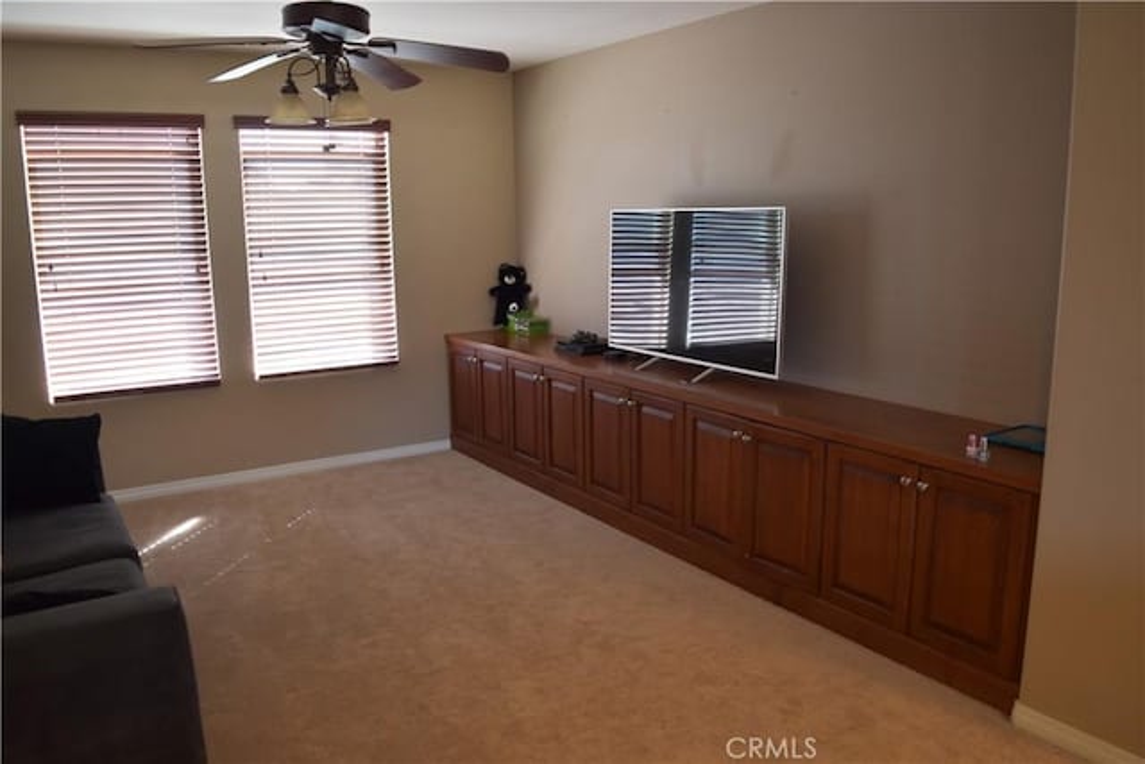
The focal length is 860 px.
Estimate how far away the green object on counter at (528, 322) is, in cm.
556.1
